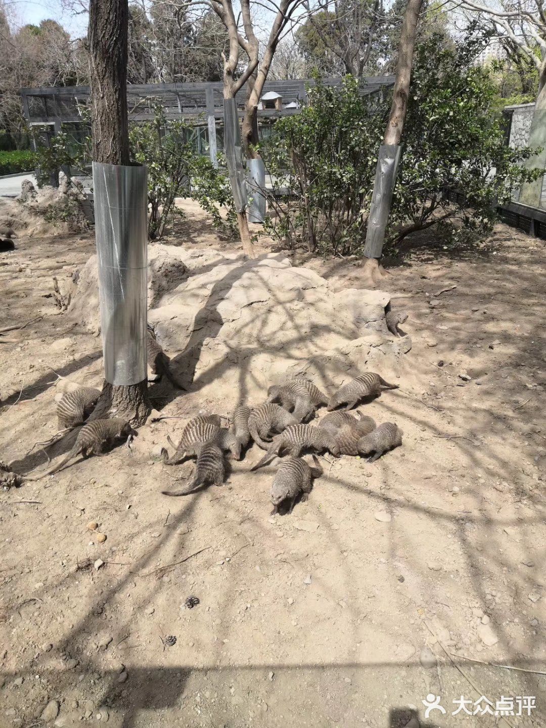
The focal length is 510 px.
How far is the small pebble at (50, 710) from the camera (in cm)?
234.2
